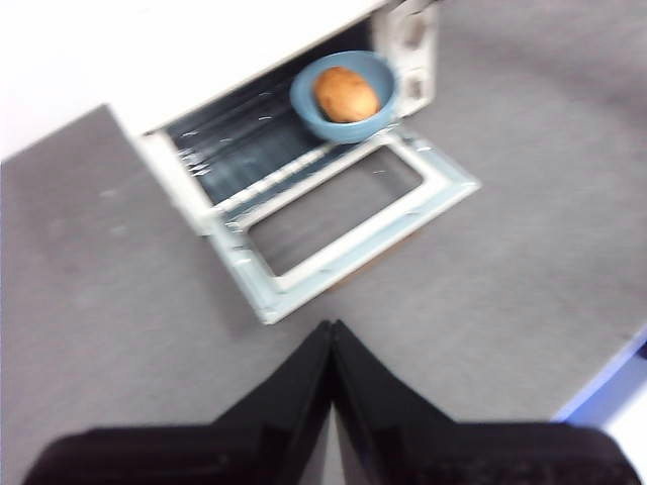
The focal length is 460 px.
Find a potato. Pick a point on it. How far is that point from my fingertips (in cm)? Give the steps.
Where the fingertips would meet: at (334, 353), depth ≈ 12.3 cm
Potato: at (347, 98), depth ≈ 52.7 cm
Forward = object depth - fingertip depth = 52.7 - 12.3 = 40.4 cm
Right of the fingertips ≈ 1.8 cm
Down from the fingertips ≈ -19.6 cm
Straight-line distance = sqrt(forward^2 + right^2 + down^2) = sqrt(40.4^2 + 1.8^2 + (-19.6)^2) = 44.9 cm
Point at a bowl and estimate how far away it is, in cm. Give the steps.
Pixel: (371, 66)
Edges: (304, 122), (390, 68)
Apparent size = sqrt((390 - 304)^2 + (122 - 68)^2) = 102 px
Real size ≈ 11.7 cm
Distance from the camera = focal length * real size / apparent size = 460 * 11.7 / 102 = 52.8 cm
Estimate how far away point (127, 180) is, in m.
0.670
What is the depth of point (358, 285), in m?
0.535
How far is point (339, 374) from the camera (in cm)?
10.5
